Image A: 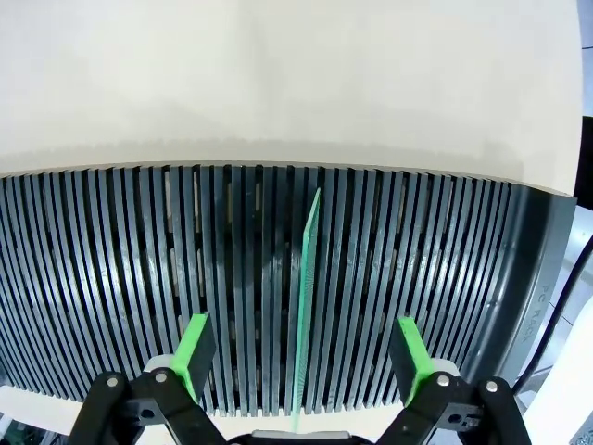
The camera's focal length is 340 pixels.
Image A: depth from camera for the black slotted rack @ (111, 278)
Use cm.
~17.0 cm
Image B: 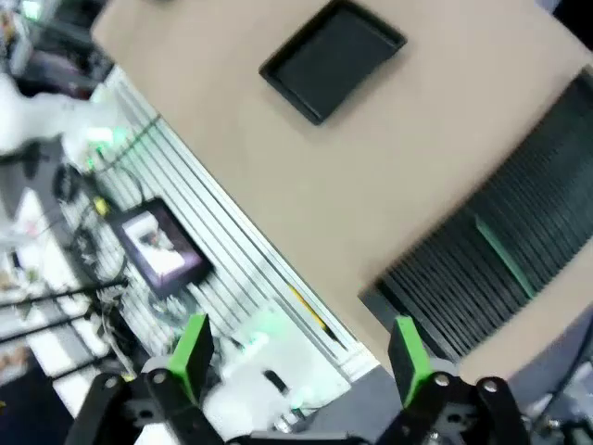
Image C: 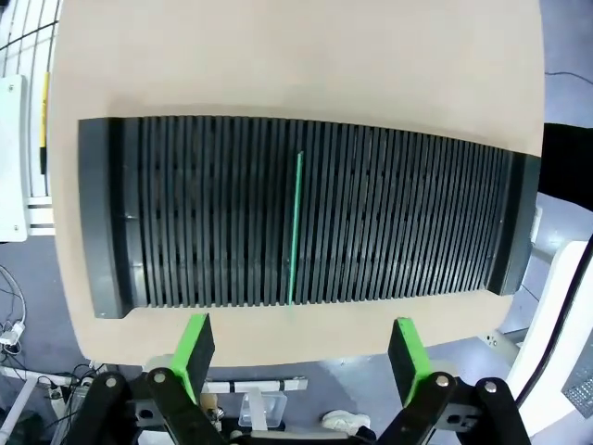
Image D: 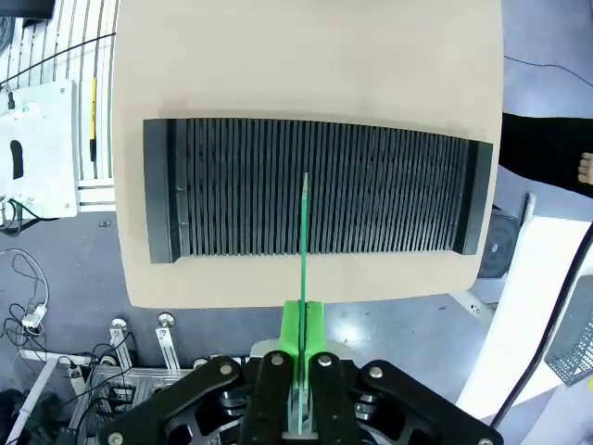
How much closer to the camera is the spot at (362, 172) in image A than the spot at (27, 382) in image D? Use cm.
123.6 cm
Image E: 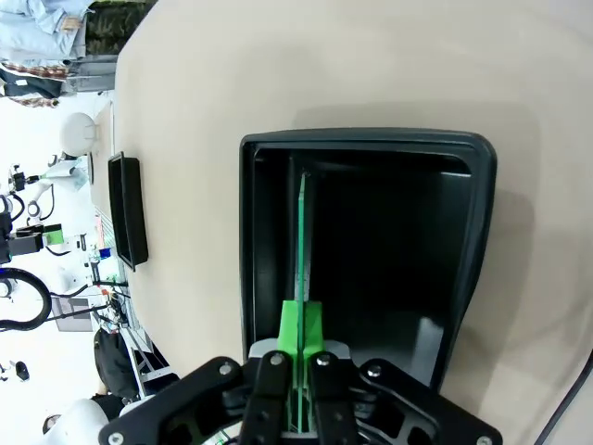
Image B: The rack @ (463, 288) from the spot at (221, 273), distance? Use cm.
~49.5 cm
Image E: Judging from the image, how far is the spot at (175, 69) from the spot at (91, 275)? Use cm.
~155.8 cm
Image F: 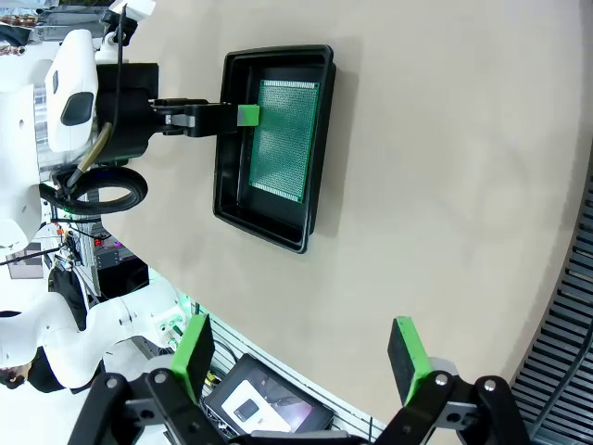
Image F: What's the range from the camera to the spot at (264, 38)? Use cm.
~32.1 cm
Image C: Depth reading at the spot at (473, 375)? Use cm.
~173.9 cm
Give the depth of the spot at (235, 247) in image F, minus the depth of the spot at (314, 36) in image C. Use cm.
14.6 cm
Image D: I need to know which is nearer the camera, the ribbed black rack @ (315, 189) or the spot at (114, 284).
the ribbed black rack @ (315, 189)
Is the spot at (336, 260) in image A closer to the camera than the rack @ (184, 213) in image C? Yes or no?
yes
